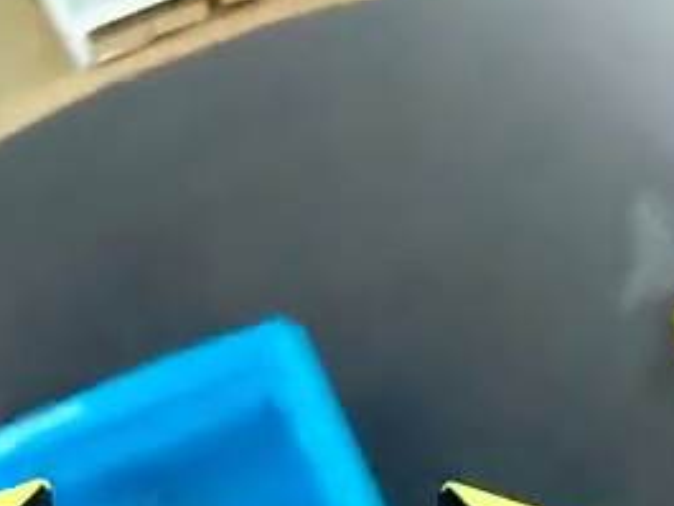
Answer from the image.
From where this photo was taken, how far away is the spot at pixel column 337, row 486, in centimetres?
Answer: 15.7
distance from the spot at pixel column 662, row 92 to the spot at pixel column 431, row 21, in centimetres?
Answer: 17.8
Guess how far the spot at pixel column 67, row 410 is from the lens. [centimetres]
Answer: 15.9
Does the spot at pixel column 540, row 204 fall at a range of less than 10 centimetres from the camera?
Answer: No
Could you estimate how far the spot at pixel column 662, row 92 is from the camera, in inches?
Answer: 12.9
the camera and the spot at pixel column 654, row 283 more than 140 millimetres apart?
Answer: Yes
